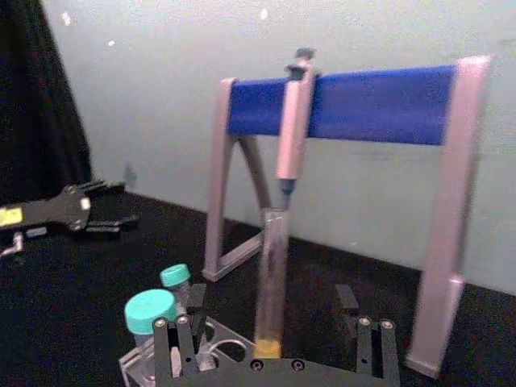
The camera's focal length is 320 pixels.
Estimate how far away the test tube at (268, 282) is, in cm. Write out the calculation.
Actual size ≈ 1.8 cm
Endpoints: (258, 282), (285, 284)
Apparent size = √((285 − 258)² + (284 − 282)²) = 27 px
Depth = focal length × actual size / apparent size = 320 × 1.8 / 27 = 21.3 cm
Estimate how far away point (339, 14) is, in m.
0.408
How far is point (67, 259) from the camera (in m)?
0.533
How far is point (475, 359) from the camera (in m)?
0.299
